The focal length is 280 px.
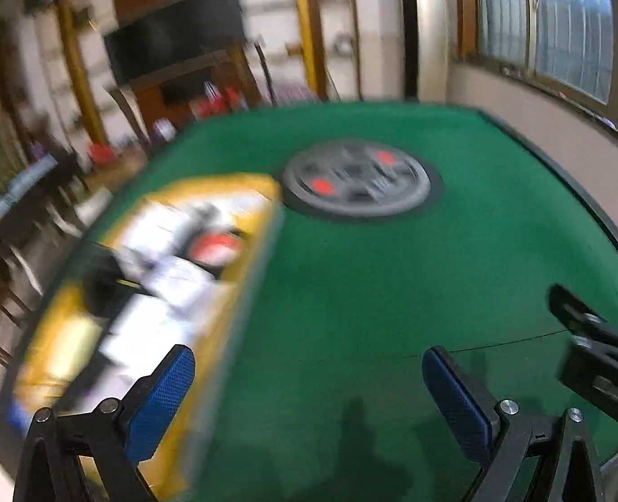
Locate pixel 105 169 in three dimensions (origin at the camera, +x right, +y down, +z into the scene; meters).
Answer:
(-1.837, -0.772, 1.924)

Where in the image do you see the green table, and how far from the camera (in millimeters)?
[358,280], 225 millimeters

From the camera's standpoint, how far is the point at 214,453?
132 mm

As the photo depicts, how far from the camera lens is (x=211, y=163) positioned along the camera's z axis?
435 millimetres

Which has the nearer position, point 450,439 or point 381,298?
point 450,439

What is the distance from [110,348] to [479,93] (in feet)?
6.90

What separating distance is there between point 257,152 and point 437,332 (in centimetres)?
39.3

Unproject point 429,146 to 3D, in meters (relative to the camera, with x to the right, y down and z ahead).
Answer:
(0.203, -0.180, 0.414)

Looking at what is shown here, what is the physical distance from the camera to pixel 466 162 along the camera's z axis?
368 millimetres

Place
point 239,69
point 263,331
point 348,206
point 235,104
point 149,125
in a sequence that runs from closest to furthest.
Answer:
point 263,331, point 348,206, point 239,69, point 235,104, point 149,125

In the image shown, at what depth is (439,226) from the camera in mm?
265

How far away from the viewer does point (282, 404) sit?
0.516 ft

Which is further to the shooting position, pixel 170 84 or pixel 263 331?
pixel 170 84

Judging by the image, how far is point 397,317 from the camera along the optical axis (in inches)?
7.70

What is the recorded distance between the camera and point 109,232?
32.7 cm

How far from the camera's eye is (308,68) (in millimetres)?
1837

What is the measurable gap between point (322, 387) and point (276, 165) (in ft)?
1.06

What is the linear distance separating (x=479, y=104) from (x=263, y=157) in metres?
1.78
